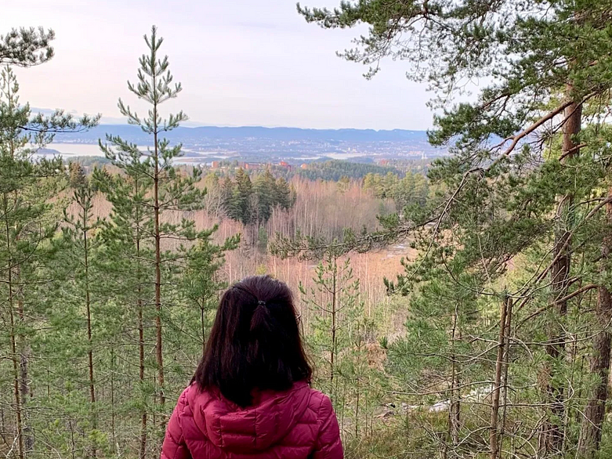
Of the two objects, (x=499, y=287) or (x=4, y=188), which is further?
(x=4, y=188)

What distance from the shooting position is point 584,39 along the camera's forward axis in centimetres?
316

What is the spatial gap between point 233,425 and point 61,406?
6.37 m

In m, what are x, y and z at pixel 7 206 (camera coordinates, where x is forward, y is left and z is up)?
(5.43, 3.52, 0.27)

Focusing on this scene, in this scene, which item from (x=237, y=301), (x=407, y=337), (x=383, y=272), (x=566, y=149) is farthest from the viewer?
(x=383, y=272)

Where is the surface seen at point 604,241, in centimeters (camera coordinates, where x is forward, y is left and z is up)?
(412, -294, -12)

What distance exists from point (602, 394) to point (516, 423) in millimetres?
2840

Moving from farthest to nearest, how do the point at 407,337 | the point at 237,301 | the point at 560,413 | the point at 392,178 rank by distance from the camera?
1. the point at 392,178
2. the point at 407,337
3. the point at 560,413
4. the point at 237,301

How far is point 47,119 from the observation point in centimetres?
508

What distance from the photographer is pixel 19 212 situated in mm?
5232

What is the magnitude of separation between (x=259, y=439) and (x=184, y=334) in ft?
21.0

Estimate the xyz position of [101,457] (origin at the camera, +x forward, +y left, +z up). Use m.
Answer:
(7.96, 3.58, -4.00)

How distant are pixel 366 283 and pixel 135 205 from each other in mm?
23922

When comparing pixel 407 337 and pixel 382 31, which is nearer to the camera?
pixel 382 31

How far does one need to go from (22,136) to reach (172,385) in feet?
15.6

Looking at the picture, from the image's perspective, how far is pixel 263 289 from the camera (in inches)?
61.0

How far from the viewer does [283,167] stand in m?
57.3

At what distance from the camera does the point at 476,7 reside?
4439 mm

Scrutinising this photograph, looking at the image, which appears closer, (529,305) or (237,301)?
(237,301)

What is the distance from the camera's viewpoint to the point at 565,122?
14.5ft

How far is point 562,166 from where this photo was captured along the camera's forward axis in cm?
351

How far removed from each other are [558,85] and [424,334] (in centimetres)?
270

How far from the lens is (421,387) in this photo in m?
2.79
